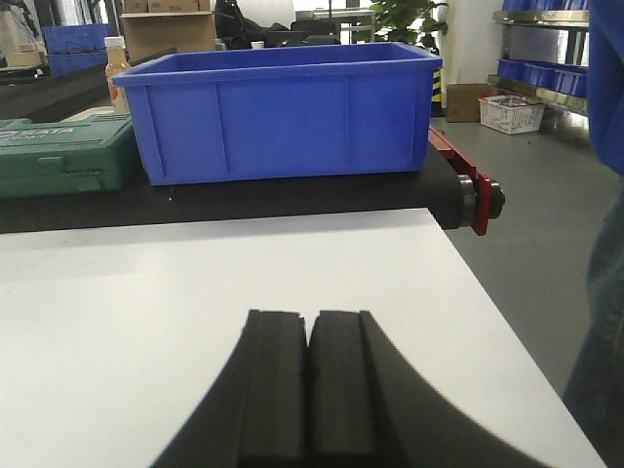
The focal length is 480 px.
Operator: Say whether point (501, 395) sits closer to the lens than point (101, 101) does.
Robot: yes
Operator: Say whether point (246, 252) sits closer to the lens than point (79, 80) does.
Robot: yes
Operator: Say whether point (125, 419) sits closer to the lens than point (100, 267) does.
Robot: yes
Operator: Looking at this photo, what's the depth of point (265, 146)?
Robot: 0.748m
